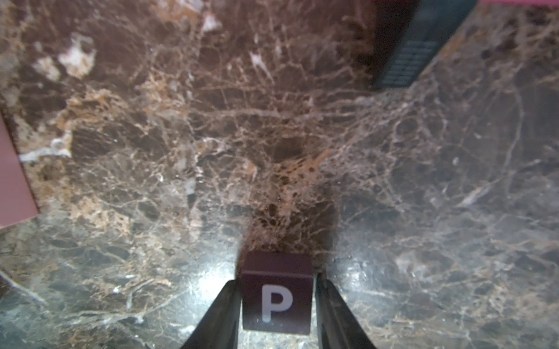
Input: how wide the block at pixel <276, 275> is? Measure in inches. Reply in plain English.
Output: My estimate is 1in.
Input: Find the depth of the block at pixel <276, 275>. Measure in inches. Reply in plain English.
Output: Depth: 3in.
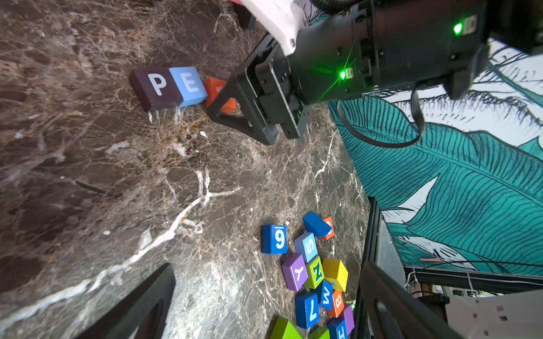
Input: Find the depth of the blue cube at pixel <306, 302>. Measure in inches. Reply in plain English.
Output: Depth: 9in.
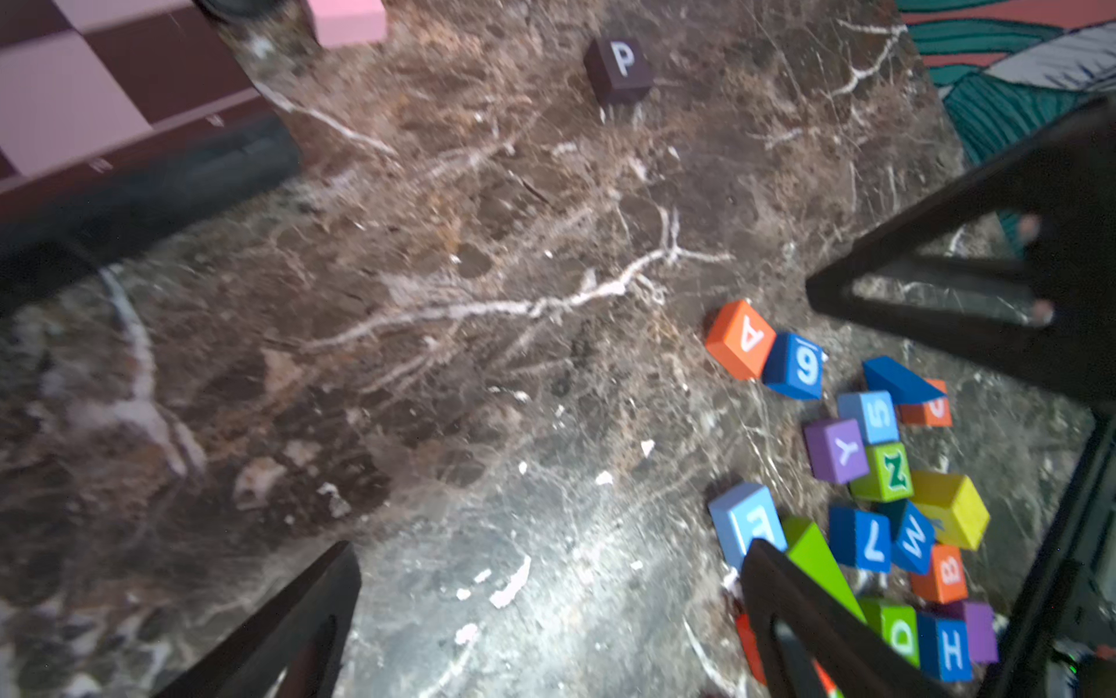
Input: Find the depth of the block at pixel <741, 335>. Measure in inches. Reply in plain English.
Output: Depth: 8in.
